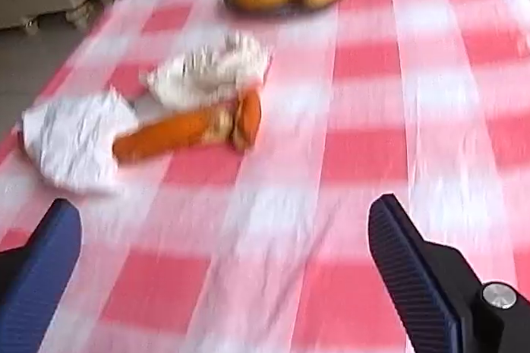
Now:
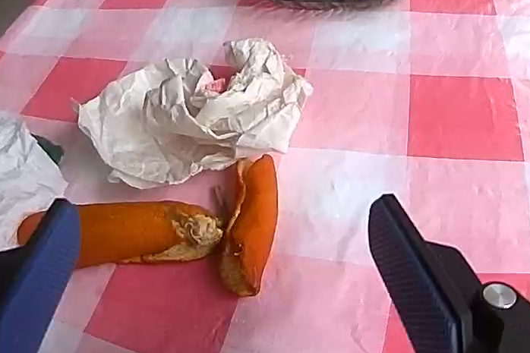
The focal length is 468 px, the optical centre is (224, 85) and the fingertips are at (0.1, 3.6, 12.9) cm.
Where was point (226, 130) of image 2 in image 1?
[229, 76]
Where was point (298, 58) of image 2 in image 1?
[269, 43]
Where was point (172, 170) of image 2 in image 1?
[202, 101]
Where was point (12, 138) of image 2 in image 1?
[105, 95]
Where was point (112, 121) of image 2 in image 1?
[164, 84]
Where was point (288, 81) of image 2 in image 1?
[262, 49]
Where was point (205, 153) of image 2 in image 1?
[219, 90]
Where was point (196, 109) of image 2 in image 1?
[212, 68]
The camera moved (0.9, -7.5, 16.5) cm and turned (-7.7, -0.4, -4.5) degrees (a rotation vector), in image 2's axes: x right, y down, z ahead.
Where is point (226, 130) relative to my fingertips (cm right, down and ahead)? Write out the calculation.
In image 1: (229, 76)
Lens distortion: small
Without the rotation = (229, 76) rotated by (7.7, 0.4, 4.5) degrees = (236, 13)
Disparity in y = 13 - 130 = -117 px
Pixels from centre = 13 - 85 = -72 px
Depth = (focal length * move down - pixels from centre * move ahead) / disparity = (468 * (-7.5) - (-72) * 16.5) / (-117) = (-3510 - (-1188)) / (-117) = -2322 / (-117) = 19.8 cm
Right of the camera = (x - centre x) * depth / focal length = (226 - 224) * 19.8 / 468 = 0.1 cm
Down from the camera = (y - centre y) * depth / focal length = (130 - 85) * 19.8 / 468 = 1.9 cm
From the fingertips = (right, down, depth) - fingertips = (0.1, 1.9, 19.8) - (0.1, 3.6, 12.9) = (0.0, -1.7, 6.9) cm
Would the fingertips close on that exact spot? no
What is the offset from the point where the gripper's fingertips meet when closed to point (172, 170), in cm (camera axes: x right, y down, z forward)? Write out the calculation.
In image 1: (202, 101)
Lens distortion: small
Without the rotation = (202, 101) rotated by (7.7, 0.4, 4.5) degrees = (206, 36)
Disparity in y = 36 - 170 = -134 px
Pixels from centre = 36 - 85 = -49 px
Depth = (focal length * move down - pixels from centre * move ahead) / disparity = (468 * (-7.5) - (-49) * 16.5) / (-134) = (-3510 - (-808.5)) / (-134) = -2701.5 / (-134) = 20.2 cm
Right of the camera = (x - centre x) * depth / focal length = (172 - 224) * 20.2 / 468 = -2.2 cm
Down from the camera = (y - centre y) * depth / focal length = (170 - 85) * 20.2 / 468 = 3.7 cm
From the fingertips = (right, down, depth) - fingertips = (-2.2, 3.7, 20.2) - (0.1, 3.6, 12.9) = (-2.3, 0.1, 7.3) cm
Would the fingertips close on that exact spot? no
